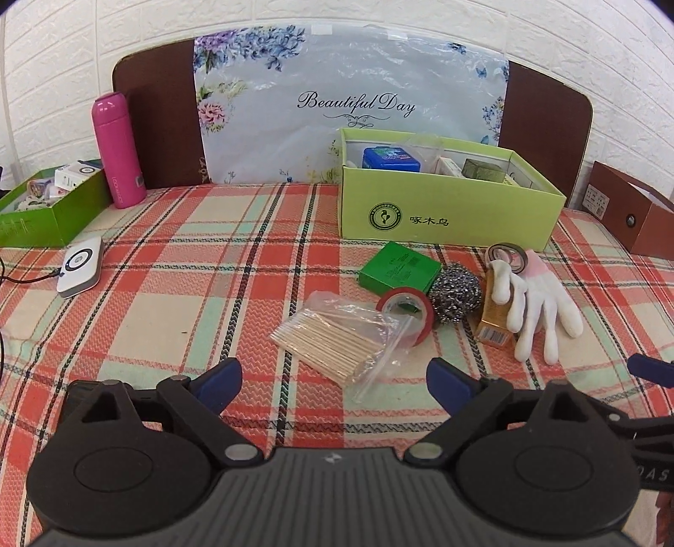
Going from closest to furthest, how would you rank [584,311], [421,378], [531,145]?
[421,378] < [584,311] < [531,145]

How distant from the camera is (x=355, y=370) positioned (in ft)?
0.748

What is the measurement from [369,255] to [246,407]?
7.98 inches

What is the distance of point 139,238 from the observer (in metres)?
0.347

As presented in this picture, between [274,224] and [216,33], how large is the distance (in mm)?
319

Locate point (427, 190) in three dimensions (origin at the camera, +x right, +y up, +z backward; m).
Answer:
(0.099, 0.098, -0.305)

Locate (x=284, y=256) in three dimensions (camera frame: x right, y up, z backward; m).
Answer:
(-0.051, 0.029, -0.326)

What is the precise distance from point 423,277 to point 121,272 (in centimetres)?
32.1

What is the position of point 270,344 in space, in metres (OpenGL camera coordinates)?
(-0.050, -0.048, -0.244)

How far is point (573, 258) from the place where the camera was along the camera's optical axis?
1.166ft

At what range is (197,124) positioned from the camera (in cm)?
41.5

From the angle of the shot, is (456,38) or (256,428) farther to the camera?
(456,38)

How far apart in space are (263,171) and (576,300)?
1.613ft

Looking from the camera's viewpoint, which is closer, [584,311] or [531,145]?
[584,311]

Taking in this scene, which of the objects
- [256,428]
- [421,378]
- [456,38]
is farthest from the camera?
[456,38]

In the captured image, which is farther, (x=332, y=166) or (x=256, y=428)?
(x=332, y=166)

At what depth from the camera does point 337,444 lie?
183mm

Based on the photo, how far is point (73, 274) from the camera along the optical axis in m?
0.268

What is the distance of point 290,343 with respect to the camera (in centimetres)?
24.5

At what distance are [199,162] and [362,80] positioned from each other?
0.291m

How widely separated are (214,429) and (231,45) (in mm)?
484

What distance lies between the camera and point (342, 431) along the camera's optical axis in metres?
0.191

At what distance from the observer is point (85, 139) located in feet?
1.371
